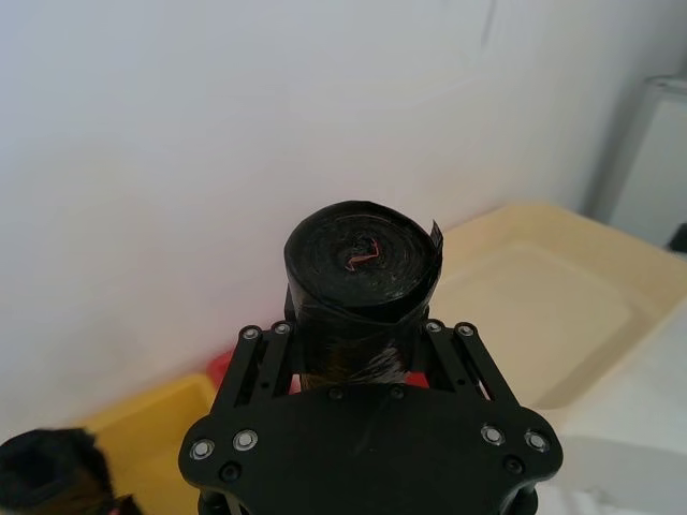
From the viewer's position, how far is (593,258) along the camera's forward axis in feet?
2.141

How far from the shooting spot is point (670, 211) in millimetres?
895

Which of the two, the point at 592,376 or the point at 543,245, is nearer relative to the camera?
the point at 592,376

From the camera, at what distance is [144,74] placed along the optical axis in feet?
0.882

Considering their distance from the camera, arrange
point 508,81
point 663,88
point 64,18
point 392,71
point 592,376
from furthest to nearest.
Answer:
point 663,88
point 508,81
point 592,376
point 392,71
point 64,18

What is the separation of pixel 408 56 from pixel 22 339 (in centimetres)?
40.9

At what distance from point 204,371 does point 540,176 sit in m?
0.665

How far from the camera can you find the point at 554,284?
2.112ft

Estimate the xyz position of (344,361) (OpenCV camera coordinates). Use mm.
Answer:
(0, 35, 145)

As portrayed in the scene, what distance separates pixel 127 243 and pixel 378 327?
0.239 m

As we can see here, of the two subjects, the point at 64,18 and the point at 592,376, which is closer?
the point at 64,18

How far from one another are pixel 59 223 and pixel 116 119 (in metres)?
0.076

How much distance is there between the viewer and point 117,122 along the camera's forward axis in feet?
0.881

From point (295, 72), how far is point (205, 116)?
8.8 cm

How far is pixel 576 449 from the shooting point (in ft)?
1.406

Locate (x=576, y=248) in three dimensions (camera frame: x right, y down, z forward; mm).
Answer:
(372, -17, 666)

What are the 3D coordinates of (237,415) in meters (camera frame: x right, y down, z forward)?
(-0.028, 0.042, 0.112)

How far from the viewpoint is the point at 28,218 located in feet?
0.833

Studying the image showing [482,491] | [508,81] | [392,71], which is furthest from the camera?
[508,81]

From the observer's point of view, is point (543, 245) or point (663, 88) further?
point (663, 88)

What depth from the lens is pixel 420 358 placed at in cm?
15.7

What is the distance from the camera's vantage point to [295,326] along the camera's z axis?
157mm

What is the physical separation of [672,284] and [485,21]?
437 millimetres
